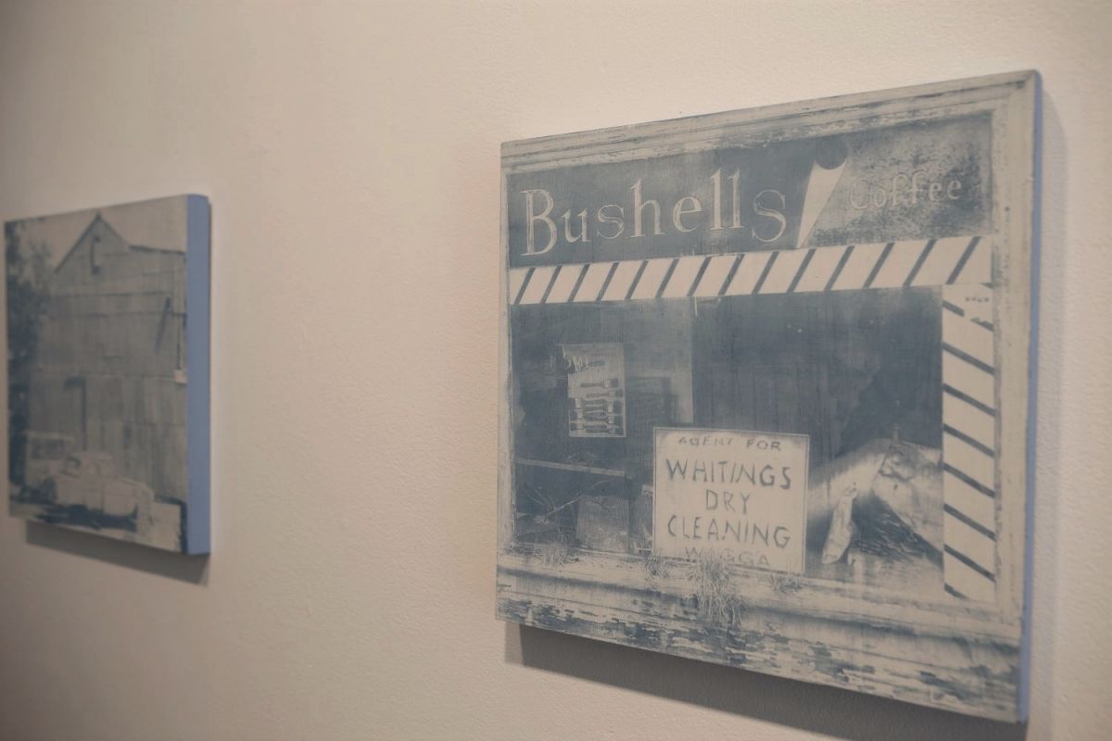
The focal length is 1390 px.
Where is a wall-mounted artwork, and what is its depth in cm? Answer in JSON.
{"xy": [777, 389], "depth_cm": 71.0}
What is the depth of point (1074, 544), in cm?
66.0
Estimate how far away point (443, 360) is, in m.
0.865
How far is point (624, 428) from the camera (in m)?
0.757
